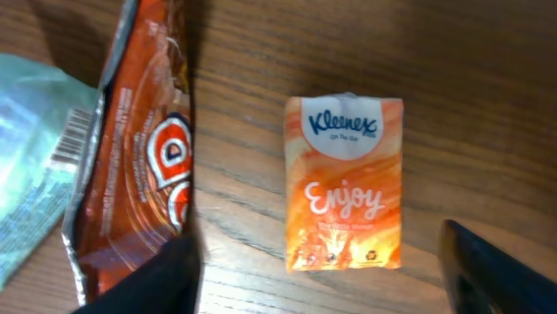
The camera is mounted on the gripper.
- How much lateral travel brings the tool tip in line with the teal packet near x=46, y=100? I need it in inches. Round it.
- left 4 inches
- How far does the hand have to reach forward to get level with the teal packet near x=46, y=100? I need it in inches. Round it.
- 2 inches
